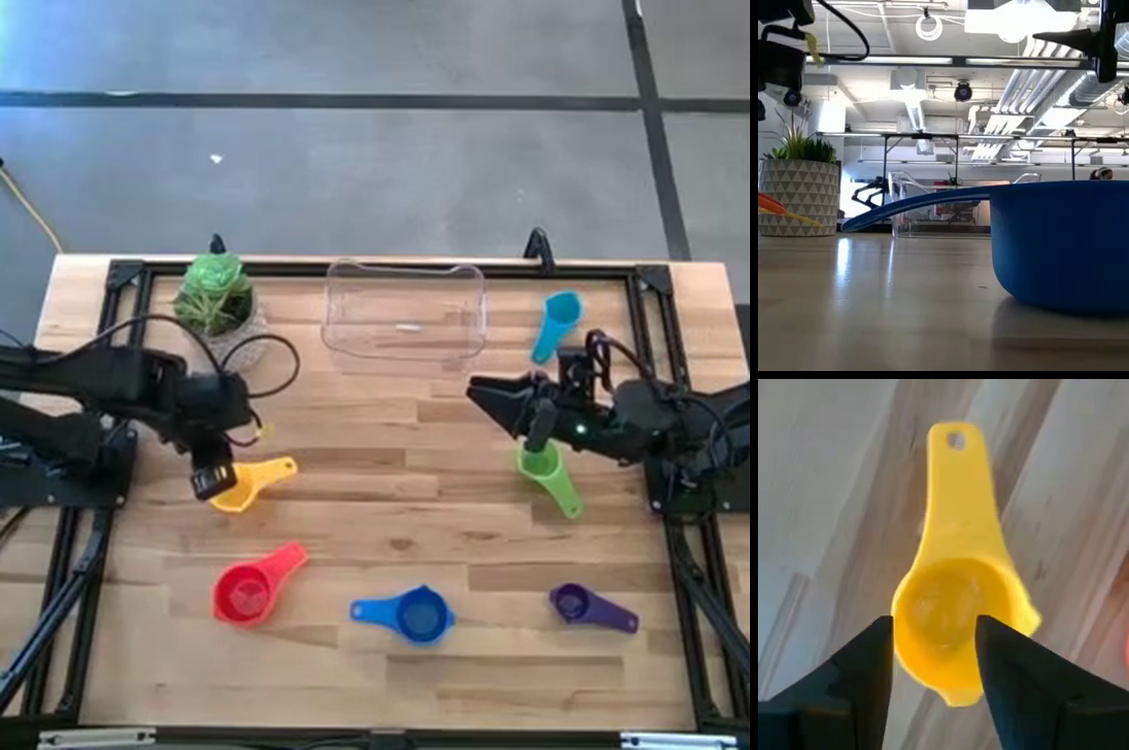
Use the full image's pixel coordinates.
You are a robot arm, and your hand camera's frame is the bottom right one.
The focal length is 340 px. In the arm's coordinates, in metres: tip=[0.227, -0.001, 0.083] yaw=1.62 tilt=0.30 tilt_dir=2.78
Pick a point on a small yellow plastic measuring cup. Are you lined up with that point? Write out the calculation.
Small yellow plastic measuring cup: at (955, 622)
Going straight down, the gripper lands at: (911, 598)
Gap right in the picture ≈ 0.028 m
Gap up in the picture ≈ -0.017 m
Picture right, in the arm's axes = (cos(yaw), sin(yaw)) = (cos(1.62), sin(1.62)) = (-0.049, 0.999)
Picture up, in the arm's axes = (-sin(yaw), cos(yaw)) = (-0.999, -0.049)
Move = gap right × picture right + gap up × picture up = 0.028 × (-0.049, 0.999) + (-0.017) × (-0.999, -0.049) = (0.016, 0.029) m
Target = tip + move = (0.227, -0.001) + (0.016, 0.029) = (0.243, 0.028) m
Length of the move = √(0.016² + 0.029²) = 0.033 m
Lined up (within 0.02 m)? 0.033 ≥ 0.02, so no
